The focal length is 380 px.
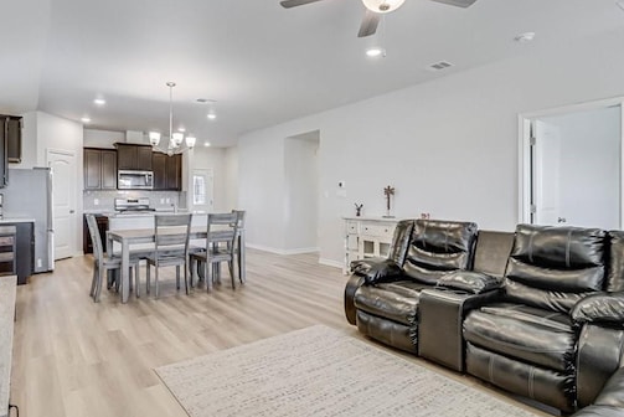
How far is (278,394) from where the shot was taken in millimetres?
2407

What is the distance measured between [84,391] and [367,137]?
16.9ft

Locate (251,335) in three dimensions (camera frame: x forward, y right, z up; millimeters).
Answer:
(3397, -557, -1146)

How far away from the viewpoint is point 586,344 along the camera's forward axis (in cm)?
216

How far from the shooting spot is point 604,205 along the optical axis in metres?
5.17

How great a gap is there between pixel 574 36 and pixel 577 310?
3.02 m

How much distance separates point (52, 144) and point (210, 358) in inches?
244

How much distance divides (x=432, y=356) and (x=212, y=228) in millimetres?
3417

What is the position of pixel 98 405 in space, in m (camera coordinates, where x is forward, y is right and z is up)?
(2.21, -1.29, -1.19)

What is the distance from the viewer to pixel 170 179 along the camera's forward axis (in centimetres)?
931

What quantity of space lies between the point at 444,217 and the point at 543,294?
2466mm

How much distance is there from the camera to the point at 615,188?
5.08 metres

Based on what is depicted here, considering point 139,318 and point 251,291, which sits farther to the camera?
point 251,291

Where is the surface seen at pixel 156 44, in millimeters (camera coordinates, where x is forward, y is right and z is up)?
(3756, -1594, 1682)

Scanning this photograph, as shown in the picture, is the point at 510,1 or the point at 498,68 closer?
the point at 510,1

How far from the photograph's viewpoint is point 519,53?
4.38 m

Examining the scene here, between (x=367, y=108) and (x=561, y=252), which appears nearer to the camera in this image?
(x=561, y=252)

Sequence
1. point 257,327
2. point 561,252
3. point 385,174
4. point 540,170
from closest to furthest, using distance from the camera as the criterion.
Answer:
point 561,252
point 257,327
point 540,170
point 385,174

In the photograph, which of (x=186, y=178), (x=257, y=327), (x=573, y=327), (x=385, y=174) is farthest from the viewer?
(x=186, y=178)

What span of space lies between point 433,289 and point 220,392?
173cm

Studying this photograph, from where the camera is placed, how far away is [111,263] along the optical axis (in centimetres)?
443

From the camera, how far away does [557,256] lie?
2858 mm

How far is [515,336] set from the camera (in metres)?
2.39
